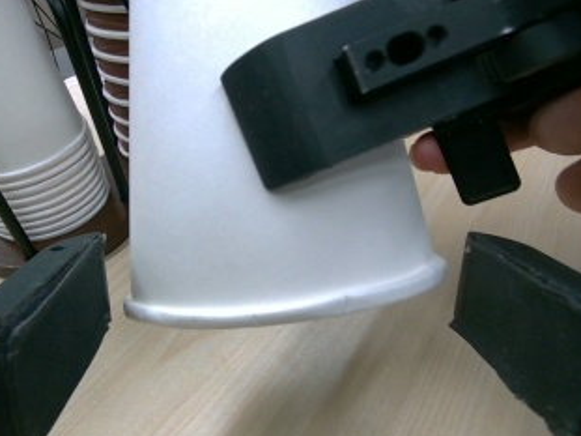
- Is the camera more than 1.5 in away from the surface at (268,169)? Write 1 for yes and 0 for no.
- 1
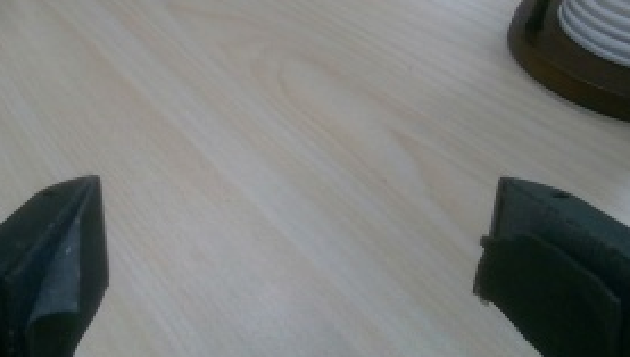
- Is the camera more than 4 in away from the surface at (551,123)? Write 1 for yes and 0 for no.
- 1
